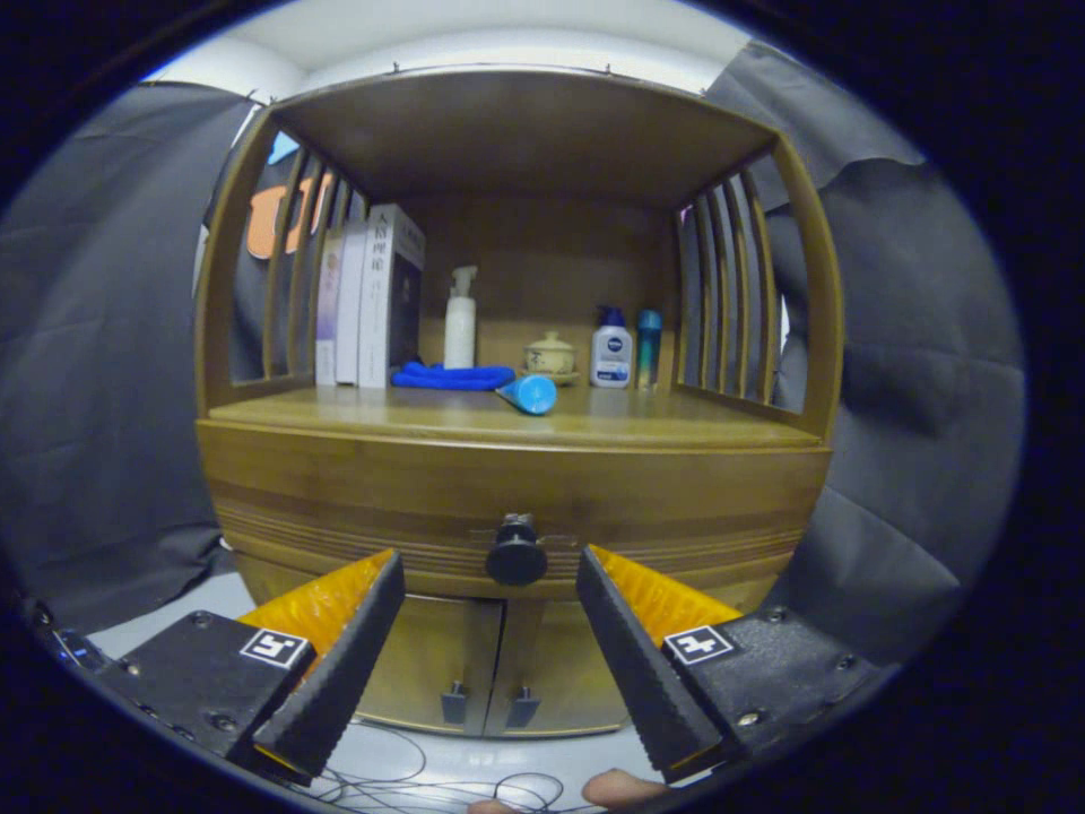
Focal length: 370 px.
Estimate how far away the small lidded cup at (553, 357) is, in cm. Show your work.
Physical span ≈ 8.0 cm
Edges: (524, 346), (577, 367)
Span in pixels = √((577 − 524)² + (367 − 346)²) = 57 px
Distance from the camera = focal length × physical span ÷ span in pixels = 370 × 8.0 ÷ 57 = 51.9 cm
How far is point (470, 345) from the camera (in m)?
0.531
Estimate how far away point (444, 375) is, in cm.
43.4
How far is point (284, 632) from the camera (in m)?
0.072
